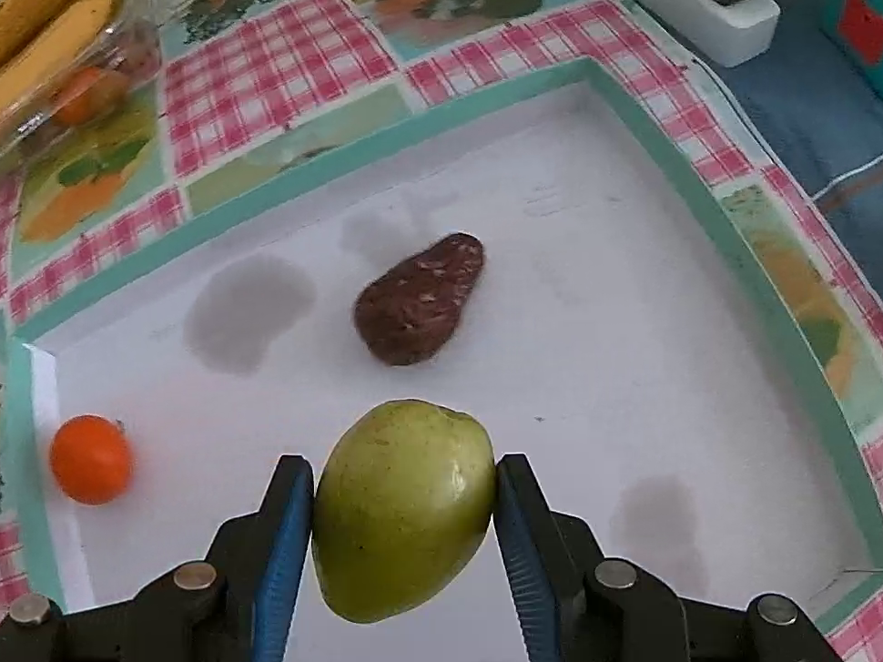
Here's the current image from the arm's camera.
1. For a person standing opposite the camera and facing it, which side of the tray orange at (91, 458) is the avocado on from their point of view, right or left?
left
2. Would a right-to-left scan of this photo reach the green mango before the tray orange at (91, 458)?
yes
3. Plotting raw top-origin pixel (x, y) centers on a standard y-up chart, which point sits nearer the chart's top, the tray orange at (91, 458) or the avocado?
the tray orange
4. Which fits the blank to make this false, closer to or farther from: 'the tray orange at (91, 458) is ___ the camera than the green mango'?
closer to
